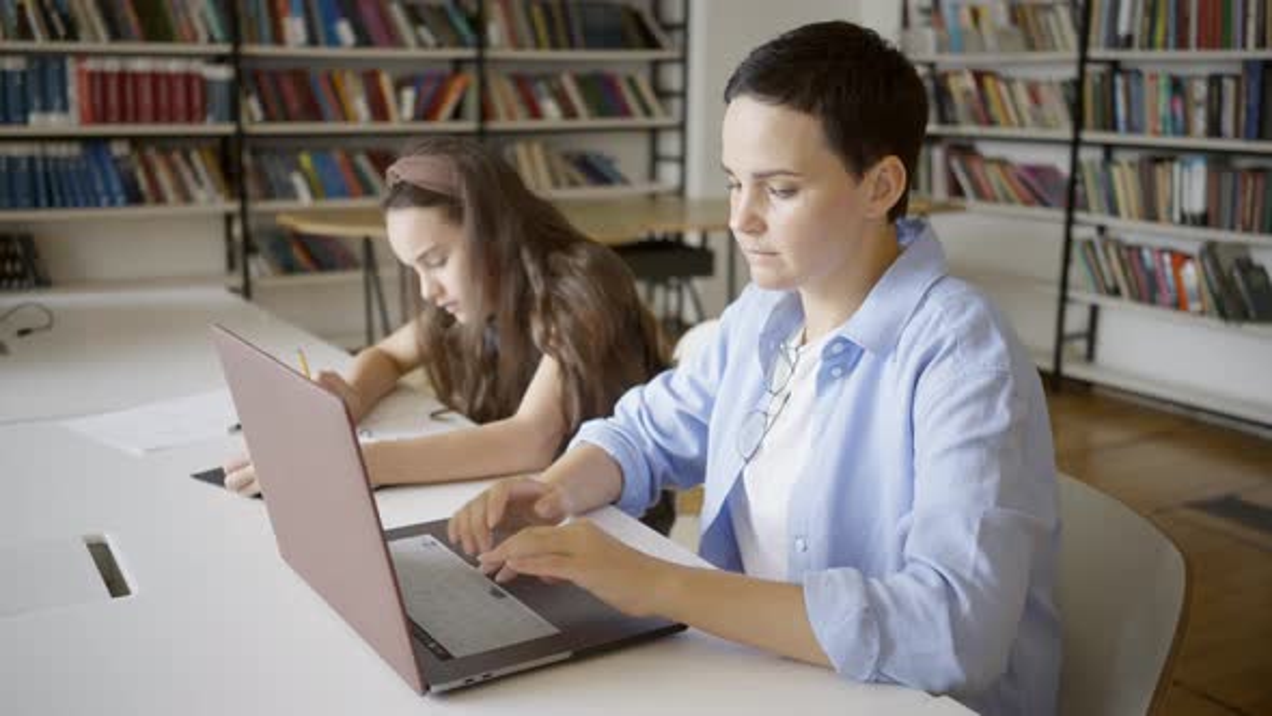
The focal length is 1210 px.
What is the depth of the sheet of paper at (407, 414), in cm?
174.1
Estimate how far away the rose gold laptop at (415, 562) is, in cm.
95.6
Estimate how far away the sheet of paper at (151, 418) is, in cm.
166.9
